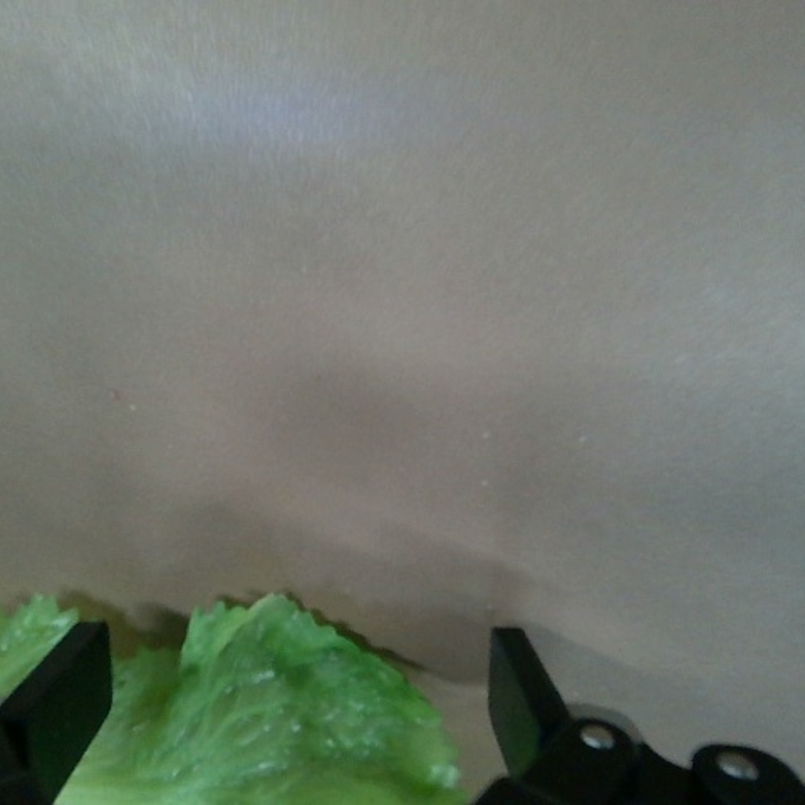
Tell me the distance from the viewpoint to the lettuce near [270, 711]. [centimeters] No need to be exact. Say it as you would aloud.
fifteen centimetres

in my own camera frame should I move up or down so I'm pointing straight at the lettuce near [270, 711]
down

